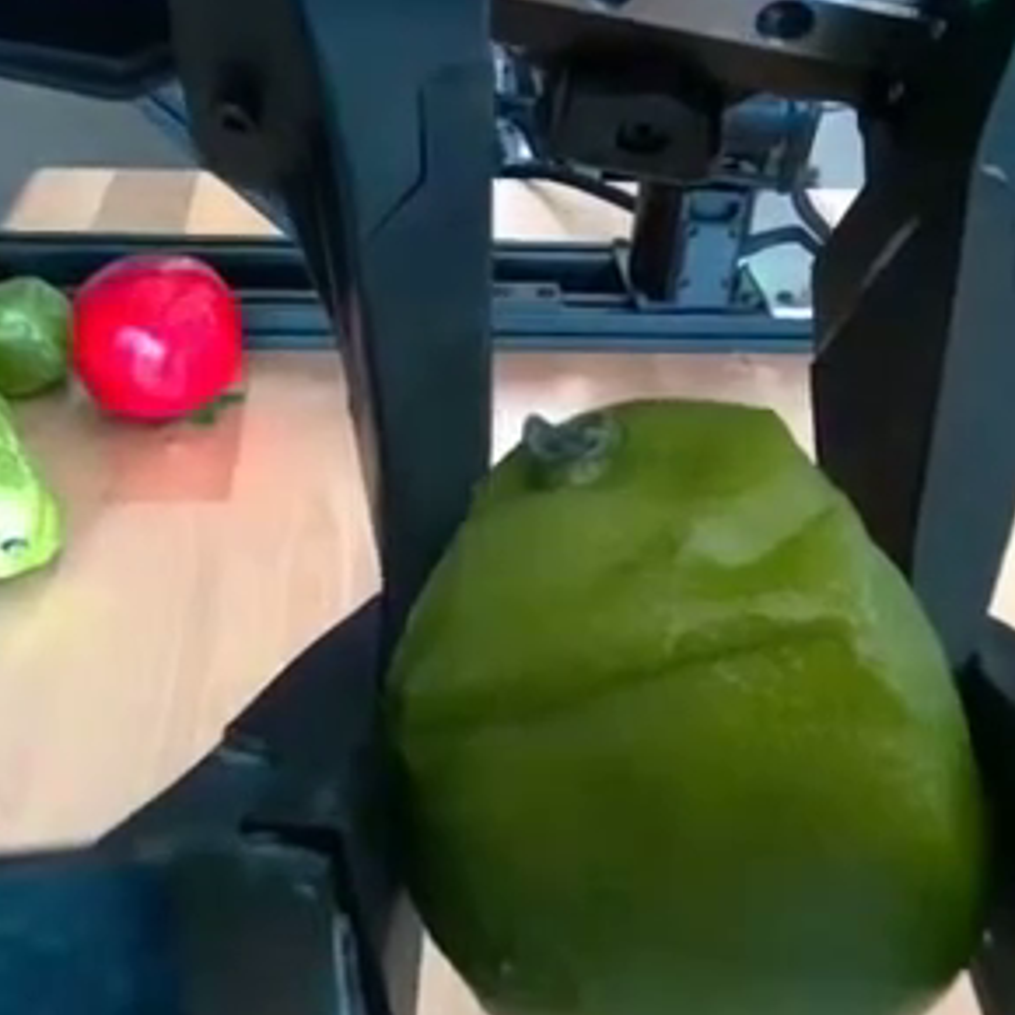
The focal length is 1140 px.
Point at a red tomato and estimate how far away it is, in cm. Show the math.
Position in the image: (152, 306)
Opposite edges: (157, 253), (157, 421)
Size in the image = 421 - 253 = 168 px
Physical size ≈ 7.0 cm
Distance = focal length * physical size / size in the image = 1140 * 7.0 / 168 = 47.5 cm
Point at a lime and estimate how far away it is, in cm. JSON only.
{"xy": [684, 722], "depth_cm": 7.3}
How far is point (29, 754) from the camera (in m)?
0.345
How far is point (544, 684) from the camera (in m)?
0.075
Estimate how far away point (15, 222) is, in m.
0.592
